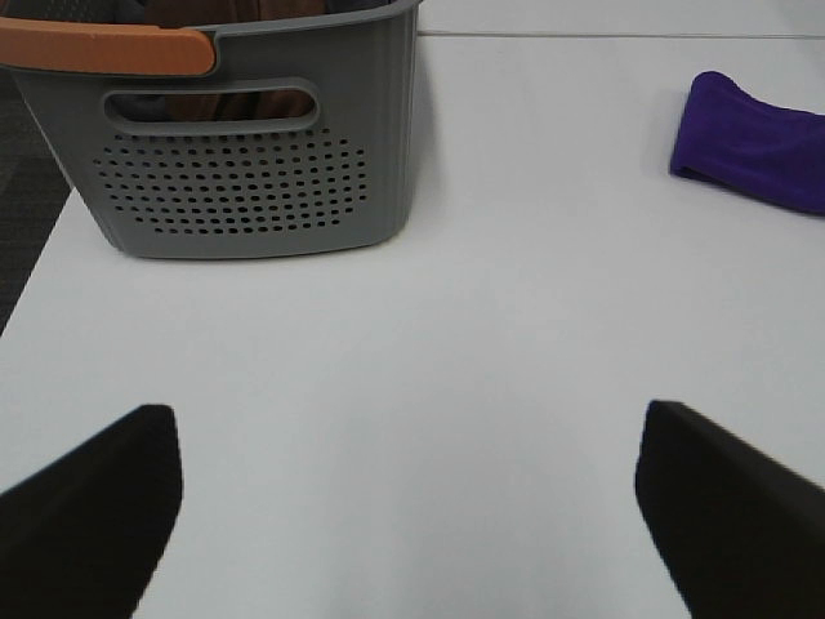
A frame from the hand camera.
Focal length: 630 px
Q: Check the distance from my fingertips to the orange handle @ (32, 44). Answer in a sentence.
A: Measured from the fingertips, the orange handle @ (32, 44) is 315mm away.
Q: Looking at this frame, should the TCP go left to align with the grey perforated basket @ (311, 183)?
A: yep
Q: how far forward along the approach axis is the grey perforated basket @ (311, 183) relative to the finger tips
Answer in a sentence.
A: The grey perforated basket @ (311, 183) lies ahead of the gripper tips, along the gripper axis, by 311mm.
